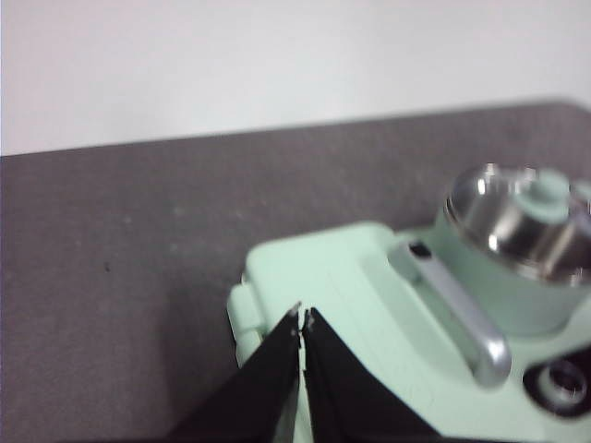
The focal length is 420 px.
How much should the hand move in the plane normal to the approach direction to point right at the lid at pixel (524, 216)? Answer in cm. Go 21.2 centimetres right and 6.4 centimetres down.
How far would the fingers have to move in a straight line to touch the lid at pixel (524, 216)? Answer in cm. About 34.5 centimetres straight-line.
